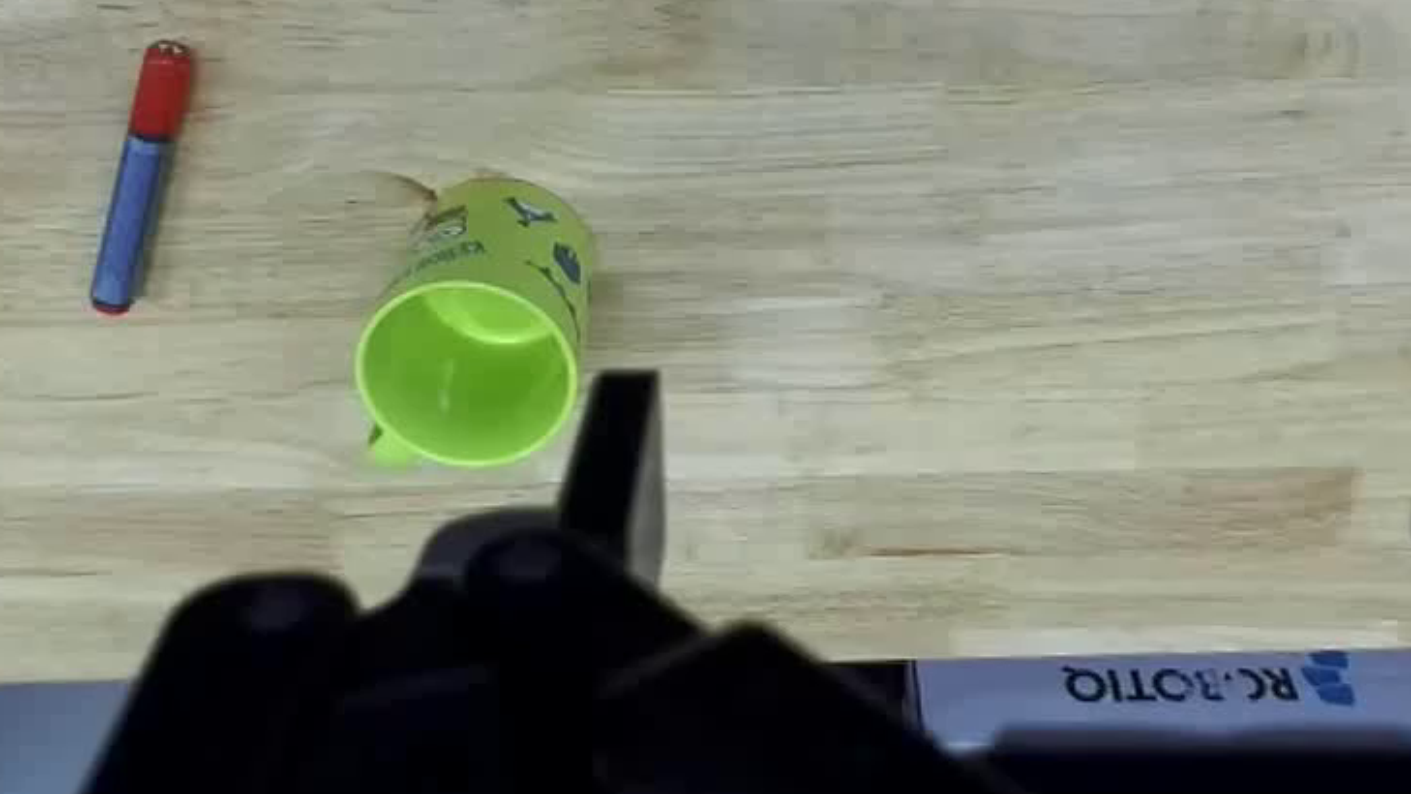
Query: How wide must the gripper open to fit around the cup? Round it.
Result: 9 cm
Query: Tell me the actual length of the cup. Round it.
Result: 12 cm
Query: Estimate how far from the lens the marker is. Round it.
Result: 58 cm
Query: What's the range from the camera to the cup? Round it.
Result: 63 cm
